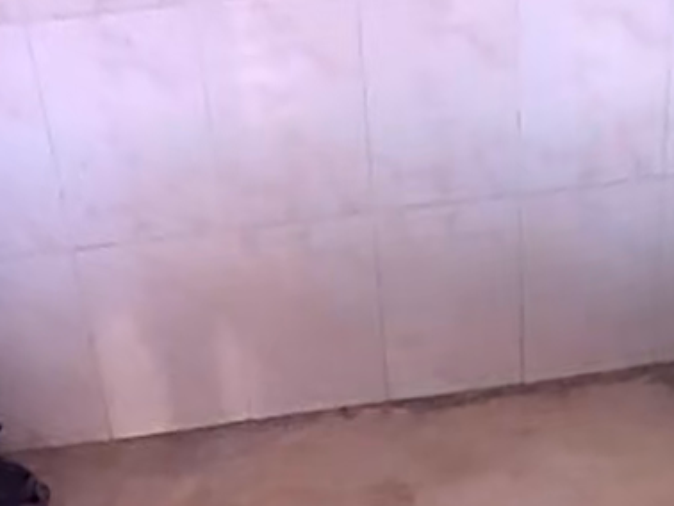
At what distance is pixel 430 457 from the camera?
1.458m

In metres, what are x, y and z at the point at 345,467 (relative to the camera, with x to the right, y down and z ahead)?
(0.010, 0.275, 1.436)

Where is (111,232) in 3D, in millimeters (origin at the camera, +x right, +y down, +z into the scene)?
(-267, -24, 1337)

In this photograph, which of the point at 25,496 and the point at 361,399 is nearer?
the point at 25,496

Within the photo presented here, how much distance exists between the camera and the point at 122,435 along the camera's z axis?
5.005 feet

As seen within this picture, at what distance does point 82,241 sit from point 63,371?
0.706 ft

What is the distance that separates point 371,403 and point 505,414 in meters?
0.185

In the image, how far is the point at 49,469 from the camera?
154.8cm

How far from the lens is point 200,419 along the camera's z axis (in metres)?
1.517

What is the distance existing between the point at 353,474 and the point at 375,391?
0.519ft

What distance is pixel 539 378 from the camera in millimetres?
1568

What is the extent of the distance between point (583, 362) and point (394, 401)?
27.0 cm

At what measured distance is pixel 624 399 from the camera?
1552 millimetres

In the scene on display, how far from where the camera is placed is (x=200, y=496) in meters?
1.437

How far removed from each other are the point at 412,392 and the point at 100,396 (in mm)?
424

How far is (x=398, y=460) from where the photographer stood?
1439 millimetres

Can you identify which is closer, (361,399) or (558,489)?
(558,489)

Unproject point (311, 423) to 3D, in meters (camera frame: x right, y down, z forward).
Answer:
(-0.035, 0.233, 1.535)

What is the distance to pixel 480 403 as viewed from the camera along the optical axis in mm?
1544

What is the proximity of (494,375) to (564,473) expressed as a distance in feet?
0.670
